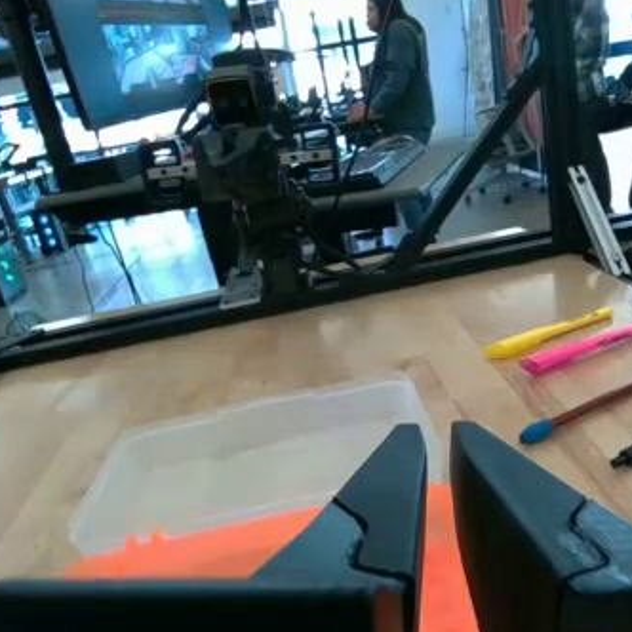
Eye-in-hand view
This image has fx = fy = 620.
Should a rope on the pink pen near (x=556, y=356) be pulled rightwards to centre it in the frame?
no
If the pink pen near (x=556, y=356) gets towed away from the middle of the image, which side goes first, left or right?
right
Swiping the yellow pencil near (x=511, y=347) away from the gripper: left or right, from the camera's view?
right
